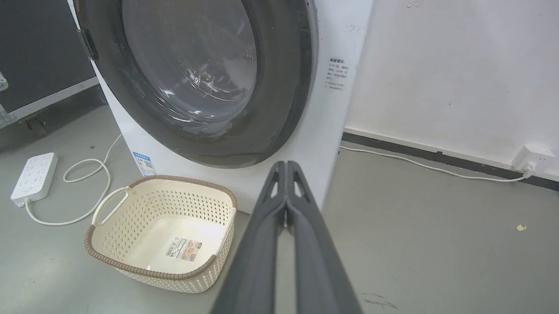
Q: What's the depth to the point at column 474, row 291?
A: 0.543 m
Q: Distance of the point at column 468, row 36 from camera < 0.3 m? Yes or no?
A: no
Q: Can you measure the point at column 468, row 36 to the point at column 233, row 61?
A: 0.726 m
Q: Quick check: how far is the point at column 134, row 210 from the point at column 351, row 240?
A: 0.609 m
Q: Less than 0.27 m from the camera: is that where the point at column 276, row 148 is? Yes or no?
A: no
